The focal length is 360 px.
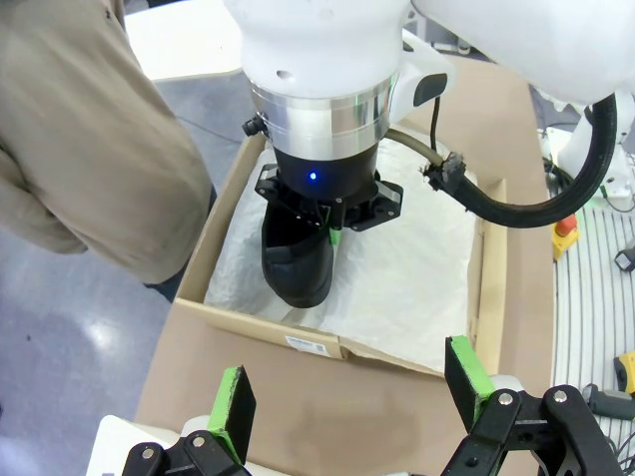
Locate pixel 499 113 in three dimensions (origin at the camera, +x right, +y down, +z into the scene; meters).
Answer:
(0.389, -0.268, 0.679)

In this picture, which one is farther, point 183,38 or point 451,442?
point 183,38

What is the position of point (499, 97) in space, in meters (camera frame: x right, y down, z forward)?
(0.408, -0.317, 0.703)

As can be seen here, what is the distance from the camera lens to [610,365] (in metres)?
0.52

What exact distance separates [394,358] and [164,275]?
62.0 cm

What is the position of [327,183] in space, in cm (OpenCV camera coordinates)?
(0.7, -3.7, 24.2)

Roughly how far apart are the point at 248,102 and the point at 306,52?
84.83 inches

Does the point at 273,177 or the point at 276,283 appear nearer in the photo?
the point at 273,177

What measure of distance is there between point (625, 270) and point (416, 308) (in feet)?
1.92

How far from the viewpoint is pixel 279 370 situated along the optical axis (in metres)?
0.49

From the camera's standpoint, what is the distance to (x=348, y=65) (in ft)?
0.50

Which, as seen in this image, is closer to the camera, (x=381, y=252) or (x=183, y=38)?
(x=381, y=252)

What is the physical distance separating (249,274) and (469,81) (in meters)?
0.65

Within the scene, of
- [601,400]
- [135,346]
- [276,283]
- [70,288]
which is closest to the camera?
[276,283]

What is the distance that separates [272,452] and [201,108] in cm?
216.0

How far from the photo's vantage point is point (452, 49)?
2.10 m

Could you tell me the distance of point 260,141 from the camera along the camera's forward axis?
1.935ft

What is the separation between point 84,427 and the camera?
1351mm

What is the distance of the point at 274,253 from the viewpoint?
1.122 ft

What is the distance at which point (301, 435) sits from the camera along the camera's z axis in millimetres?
447

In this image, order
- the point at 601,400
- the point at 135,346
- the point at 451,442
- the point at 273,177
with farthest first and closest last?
the point at 135,346 → the point at 601,400 → the point at 451,442 → the point at 273,177

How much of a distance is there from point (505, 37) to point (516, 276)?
464 mm

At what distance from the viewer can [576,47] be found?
11.5cm
